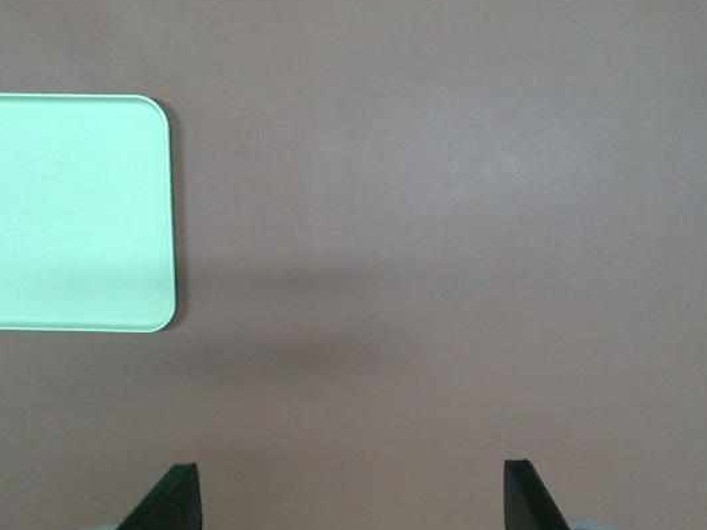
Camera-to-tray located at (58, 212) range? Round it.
Estimated at 24 inches.

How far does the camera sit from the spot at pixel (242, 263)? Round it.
Depth: 24 inches.

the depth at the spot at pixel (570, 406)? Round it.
Around 23 inches.

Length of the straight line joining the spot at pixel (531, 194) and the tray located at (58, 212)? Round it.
21 inches

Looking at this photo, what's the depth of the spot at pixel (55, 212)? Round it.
About 24 inches from the camera.

